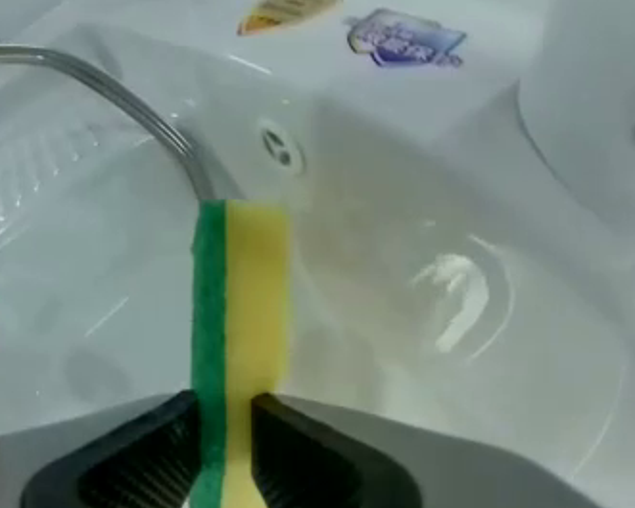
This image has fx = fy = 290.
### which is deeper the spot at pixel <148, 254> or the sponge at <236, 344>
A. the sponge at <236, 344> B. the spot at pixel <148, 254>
B.

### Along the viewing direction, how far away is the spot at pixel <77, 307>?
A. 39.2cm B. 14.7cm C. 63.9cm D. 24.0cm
B.

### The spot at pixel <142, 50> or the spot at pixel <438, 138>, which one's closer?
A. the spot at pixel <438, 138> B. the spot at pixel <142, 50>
A.

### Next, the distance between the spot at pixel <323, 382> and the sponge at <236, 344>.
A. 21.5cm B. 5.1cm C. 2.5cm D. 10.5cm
D.

